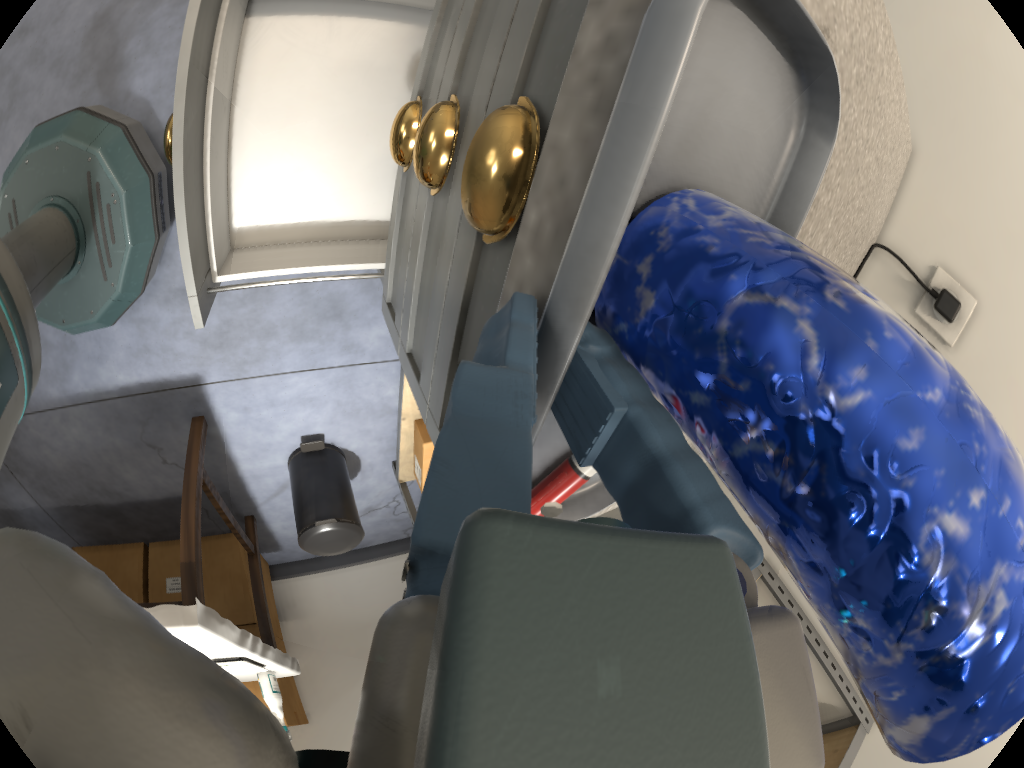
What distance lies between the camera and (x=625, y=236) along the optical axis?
0.369 ft

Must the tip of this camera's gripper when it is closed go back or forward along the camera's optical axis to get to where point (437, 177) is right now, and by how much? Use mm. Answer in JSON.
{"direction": "forward", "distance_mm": 145}

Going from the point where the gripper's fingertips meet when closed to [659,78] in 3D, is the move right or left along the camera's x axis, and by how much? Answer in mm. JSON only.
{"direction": "right", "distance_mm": 32}

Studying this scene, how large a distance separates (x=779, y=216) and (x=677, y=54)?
0.110 meters

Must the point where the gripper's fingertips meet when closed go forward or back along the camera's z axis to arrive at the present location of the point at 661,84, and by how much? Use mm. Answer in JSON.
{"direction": "back", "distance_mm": 81}

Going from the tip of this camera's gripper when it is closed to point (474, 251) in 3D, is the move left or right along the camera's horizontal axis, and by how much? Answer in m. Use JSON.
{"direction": "left", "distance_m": 0.035}

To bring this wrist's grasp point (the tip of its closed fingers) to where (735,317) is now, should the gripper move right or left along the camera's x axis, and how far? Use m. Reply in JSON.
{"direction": "right", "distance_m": 0.050}

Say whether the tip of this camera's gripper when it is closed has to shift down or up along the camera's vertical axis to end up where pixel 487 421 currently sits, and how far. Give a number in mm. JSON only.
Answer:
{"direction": "down", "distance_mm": 30}

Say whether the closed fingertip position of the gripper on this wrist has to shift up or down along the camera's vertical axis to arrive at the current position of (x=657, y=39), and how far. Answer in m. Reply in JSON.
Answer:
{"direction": "up", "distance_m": 0.072}

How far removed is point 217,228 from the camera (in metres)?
0.459

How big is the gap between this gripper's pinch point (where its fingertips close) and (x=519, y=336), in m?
0.038

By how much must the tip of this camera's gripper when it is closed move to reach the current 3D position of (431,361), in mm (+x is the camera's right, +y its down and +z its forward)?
(-90, -2, 227)

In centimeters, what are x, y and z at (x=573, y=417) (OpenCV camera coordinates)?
(2.0, 1.1, 12.1)

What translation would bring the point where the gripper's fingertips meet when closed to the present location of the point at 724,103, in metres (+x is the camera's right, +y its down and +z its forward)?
(0.072, -0.082, -0.057)

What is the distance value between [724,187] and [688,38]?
78 millimetres

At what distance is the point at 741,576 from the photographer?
0.066 metres

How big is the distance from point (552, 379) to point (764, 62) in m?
0.160

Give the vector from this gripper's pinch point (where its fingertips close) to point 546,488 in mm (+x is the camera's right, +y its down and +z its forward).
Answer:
(13, 81, 55)

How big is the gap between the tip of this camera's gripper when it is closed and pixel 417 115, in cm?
37.2

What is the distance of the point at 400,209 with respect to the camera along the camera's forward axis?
0.460 m
